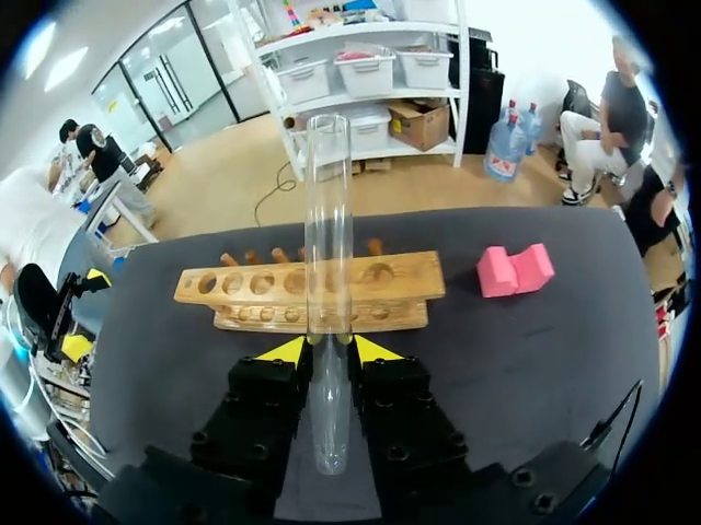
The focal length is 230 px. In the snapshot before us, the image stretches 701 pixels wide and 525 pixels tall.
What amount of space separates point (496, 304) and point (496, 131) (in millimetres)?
1479

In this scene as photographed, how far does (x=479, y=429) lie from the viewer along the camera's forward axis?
0.460 ft

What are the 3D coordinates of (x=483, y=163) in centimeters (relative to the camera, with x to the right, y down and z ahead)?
(109.5, -68.3, 137.7)

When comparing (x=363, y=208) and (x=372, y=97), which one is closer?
(x=372, y=97)

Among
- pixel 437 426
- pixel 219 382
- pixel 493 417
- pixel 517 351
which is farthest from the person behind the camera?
pixel 219 382

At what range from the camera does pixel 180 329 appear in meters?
0.260

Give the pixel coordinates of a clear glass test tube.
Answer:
[329,219]

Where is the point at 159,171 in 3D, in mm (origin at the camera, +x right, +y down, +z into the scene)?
(-2759, -1307, 2650)

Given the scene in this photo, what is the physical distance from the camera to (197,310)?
27.3 centimetres

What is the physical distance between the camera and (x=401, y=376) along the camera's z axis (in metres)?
0.069

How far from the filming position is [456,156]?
1.346 meters

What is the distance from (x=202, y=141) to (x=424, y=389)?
151.98 inches

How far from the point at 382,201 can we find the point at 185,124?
3715 mm

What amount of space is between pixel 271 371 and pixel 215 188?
2.232 metres

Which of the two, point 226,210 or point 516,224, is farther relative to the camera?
point 226,210

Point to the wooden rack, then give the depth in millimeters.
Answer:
[244,295], 173 millimeters

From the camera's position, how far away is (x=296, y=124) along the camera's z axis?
1.193 metres

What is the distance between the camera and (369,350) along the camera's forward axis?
0.092 meters

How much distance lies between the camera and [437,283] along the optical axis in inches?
5.80
